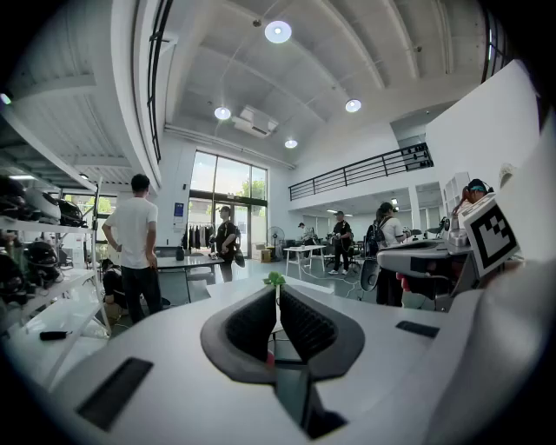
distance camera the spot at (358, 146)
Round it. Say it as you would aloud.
four hundred thirty-nine centimetres
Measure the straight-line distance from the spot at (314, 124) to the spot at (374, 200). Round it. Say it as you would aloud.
four hundred thirty-five centimetres
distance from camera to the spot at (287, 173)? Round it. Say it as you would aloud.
seven hundred twenty-eight centimetres
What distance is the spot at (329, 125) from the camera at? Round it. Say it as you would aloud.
five hundred twenty-eight centimetres
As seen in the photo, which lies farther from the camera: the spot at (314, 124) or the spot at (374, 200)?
the spot at (314, 124)
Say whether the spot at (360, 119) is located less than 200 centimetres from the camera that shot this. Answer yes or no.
no
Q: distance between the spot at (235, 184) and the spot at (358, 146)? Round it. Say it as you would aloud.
five hundred forty centimetres
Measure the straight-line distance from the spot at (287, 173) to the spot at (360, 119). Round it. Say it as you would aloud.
four hundred forty-nine centimetres
